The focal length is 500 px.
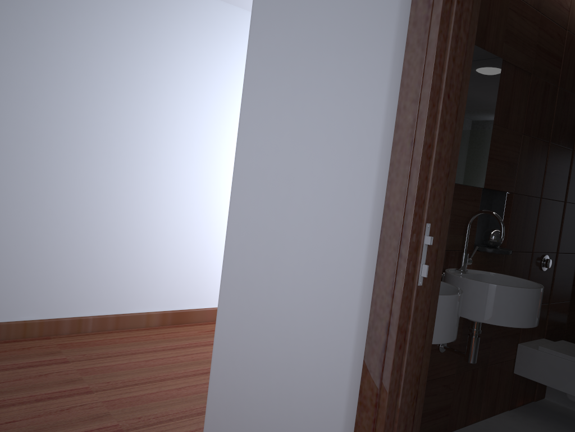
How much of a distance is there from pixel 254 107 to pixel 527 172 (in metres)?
1.81

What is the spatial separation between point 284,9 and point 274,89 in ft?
0.80

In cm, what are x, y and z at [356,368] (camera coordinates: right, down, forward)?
(17, 38, 123)

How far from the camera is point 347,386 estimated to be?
125 centimetres

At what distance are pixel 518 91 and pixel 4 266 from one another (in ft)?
10.2

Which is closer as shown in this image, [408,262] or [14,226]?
[408,262]

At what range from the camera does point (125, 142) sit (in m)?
3.42

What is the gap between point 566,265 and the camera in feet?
10.4

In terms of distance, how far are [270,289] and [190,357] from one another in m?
1.88

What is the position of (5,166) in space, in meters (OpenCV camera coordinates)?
(-1.69, -0.30, 2.99)

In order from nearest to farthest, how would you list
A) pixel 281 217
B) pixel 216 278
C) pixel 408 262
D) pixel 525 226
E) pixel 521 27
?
pixel 408 262
pixel 281 217
pixel 521 27
pixel 525 226
pixel 216 278

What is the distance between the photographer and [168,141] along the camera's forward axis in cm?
361

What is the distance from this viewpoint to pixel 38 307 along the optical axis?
3204mm

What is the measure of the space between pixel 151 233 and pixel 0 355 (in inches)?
47.5

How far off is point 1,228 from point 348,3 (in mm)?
2622

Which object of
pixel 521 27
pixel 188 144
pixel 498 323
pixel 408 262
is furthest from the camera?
pixel 188 144

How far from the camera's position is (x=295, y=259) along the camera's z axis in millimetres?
1431

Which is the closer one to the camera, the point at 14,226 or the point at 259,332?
the point at 259,332

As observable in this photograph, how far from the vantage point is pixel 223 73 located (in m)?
3.82

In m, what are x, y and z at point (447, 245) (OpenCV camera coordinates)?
(0.76, 0.14, 2.35)

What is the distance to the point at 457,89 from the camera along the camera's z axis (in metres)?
1.09

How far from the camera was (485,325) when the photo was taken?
105 inches

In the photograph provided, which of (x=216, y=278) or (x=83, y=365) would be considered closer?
(x=83, y=365)
